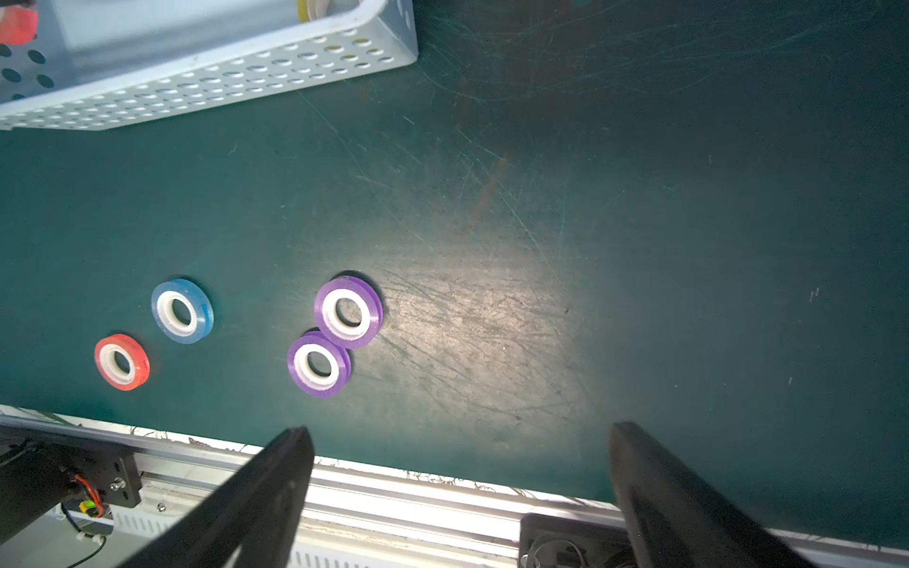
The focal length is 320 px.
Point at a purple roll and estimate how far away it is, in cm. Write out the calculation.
Position in the image: (348, 336)
Edges: (323, 286), (374, 337)
Span in the image = sqrt((374 - 323)^2 + (337 - 286)^2) = 72 px
Actual span ≈ 5.4 cm
Distance = focal length * actual span / span in the image = 320 * 5.4 / 72 = 24.0 cm
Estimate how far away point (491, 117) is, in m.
0.202
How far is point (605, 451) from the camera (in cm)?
24.3
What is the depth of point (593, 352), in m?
0.227
